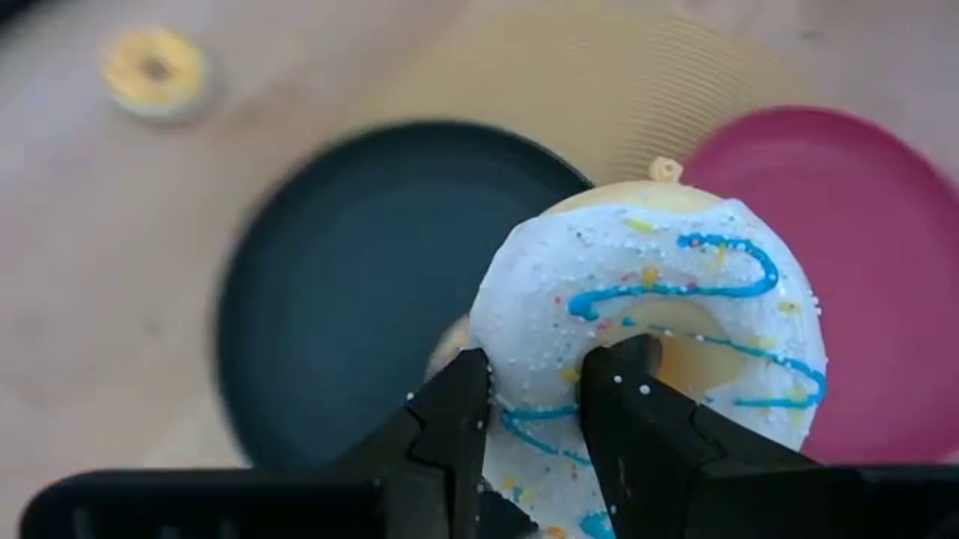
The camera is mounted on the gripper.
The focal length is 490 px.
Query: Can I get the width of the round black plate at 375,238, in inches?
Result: Approx. 3.9 in
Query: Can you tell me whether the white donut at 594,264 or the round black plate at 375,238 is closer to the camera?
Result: The white donut
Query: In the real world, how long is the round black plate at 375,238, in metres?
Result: Approx. 0.173 m
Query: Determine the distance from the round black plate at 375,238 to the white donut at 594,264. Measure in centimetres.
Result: Approx. 16.1 cm
